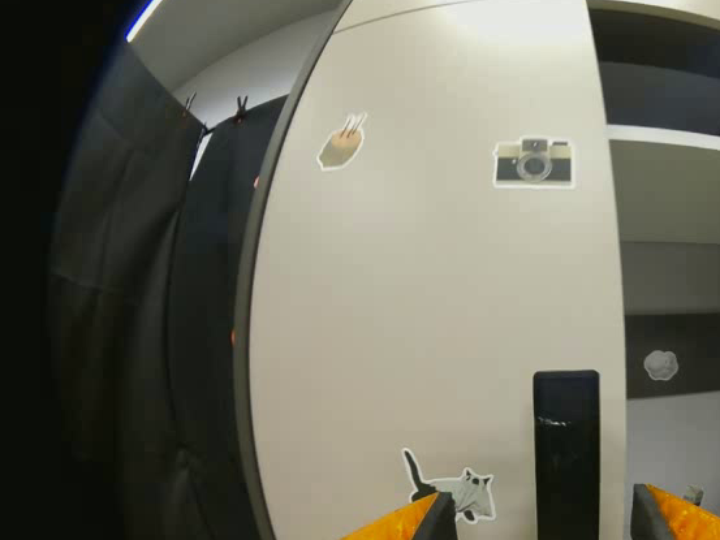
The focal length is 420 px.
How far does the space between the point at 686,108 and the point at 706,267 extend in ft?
0.784

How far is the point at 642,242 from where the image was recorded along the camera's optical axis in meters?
0.422

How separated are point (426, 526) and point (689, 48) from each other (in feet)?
1.609

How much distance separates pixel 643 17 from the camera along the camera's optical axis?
10.27 inches

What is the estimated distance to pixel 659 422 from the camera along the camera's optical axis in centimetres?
35.6

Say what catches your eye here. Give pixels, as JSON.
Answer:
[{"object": "black upright handle", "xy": [567, 487]}]

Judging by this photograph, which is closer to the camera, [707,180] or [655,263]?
[707,180]

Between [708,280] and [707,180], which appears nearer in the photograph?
[707,180]

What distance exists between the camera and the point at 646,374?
381 mm

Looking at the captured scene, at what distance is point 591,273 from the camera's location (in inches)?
7.73

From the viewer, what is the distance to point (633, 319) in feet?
1.332

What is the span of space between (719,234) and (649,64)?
0.252 m

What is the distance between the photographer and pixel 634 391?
0.383 m

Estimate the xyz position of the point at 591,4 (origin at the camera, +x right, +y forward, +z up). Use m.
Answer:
(0.172, 0.273, 0.295)

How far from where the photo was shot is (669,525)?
7.2cm

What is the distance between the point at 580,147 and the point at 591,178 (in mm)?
27

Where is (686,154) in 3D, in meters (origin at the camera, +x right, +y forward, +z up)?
(0.241, 0.241, 0.116)
